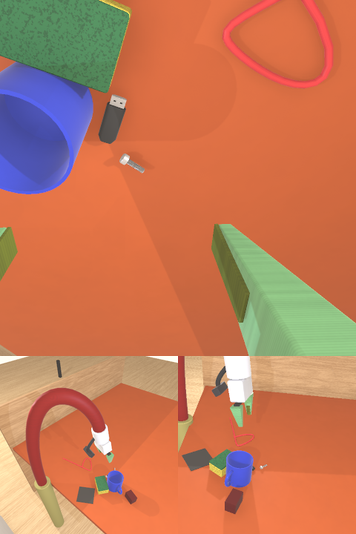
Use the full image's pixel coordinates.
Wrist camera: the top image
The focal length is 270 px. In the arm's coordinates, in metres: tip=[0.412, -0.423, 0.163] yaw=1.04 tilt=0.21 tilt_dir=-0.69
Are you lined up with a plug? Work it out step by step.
Plug: pixel (112, 118)
Where the gripper would land: (134, 86)
Error right in the image: about -0.021 m
Error up in the image: about -0.027 m
Image right, in the arm's axes = (cos(yaw), sin(yaw)) = (cos(1.04), sin(1.04)) = (0.506, 0.862)
Image up, in the arm's axes = (-sin(yaw), cos(yaw)) = (-0.862, 0.506)
Move = error right * image right + error up * image up = -0.021 * (0.506, 0.862) + (-0.027) * (-0.862, 0.506) = (0.013, -0.032) m
New position = tip + move = (0.412, -0.423) + (0.013, -0.032) = (0.425, -0.455) m
Length of the move = sqrt(0.013^2 + (-0.032)^2) = 0.035 m
Lined up (within 0.02 m)? 0.035 >= 0.02, so no
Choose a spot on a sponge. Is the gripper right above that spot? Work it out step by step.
Sponge: pixel (61, 37)
Where the gripper would land: (134, 86)
Error right in the image: about -0.048 m
Error up in the image: about 0.047 m
Image right, in the arm's axes = (cos(yaw), sin(yaw)) = (cos(1.04), sin(1.04)) = (0.506, 0.862)
Image up, in the arm's axes = (-sin(yaw), cos(yaw)) = (-0.862, 0.506)
Move = error right * image right + error up * image up = -0.048 * (0.506, 0.862) + 0.047 * (-0.862, 0.506) = (-0.065, -0.018) m
New position = tip + move = (0.412, -0.423) + (-0.065, -0.018) = (0.347, -0.441) m
Length of the move = sqrt((-0.065)^2 + (-0.018)^2) = 0.067 m
Lined up (within 0.02 m)? 0.067 >= 0.02, so no
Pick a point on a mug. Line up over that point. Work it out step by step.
Mug: pixel (16, 127)
Where the gripper would land: (134, 86)
Error right in the image: about -0.115 m
Error up in the image: about -0.037 m
Image right, in the arm's axes = (cos(yaw), sin(yaw)) = (cos(1.04), sin(1.04)) = (0.506, 0.862)
Image up, in the arm's axes = (-sin(yaw), cos(yaw)) = (-0.862, 0.506)
Move = error right * image right + error up * image up = -0.115 * (0.506, 0.862) + (-0.037) * (-0.862, 0.506) = (-0.026, -0.118) m
New position = tip + move = (0.412, -0.423) + (-0.026, -0.118) = (0.386, -0.541) m
Length of the move = sqrt((-0.026)^2 + (-0.118)^2) = 0.121 m
Lined up to begin with (within 0.02 m)? 0.121 >= 0.02, so no
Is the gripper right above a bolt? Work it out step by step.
Bolt: pixel (130, 162)
Where the gripper would land: (134, 86)
Error right in the image: about -0.005 m
Error up in the image: about -0.079 m
Image right, in the arm's axes = (cos(yaw), sin(yaw)) = (cos(1.04), sin(1.04)) = (0.506, 0.862)
Image up, in the arm's axes = (-sin(yaw), cos(yaw)) = (-0.862, 0.506)
Move = error right * image right + error up * image up = -0.005 * (0.506, 0.862) + (-0.079) * (-0.862, 0.506) = (0.066, -0.044) m
New position = tip + move = (0.412, -0.423) + (0.066, -0.044) = (0.478, -0.467) m
Length of the move = sqrt(0.066^2 + (-0.044)^2) = 0.079 m
Lined up (within 0.02 m)? 0.079 >= 0.02, so no
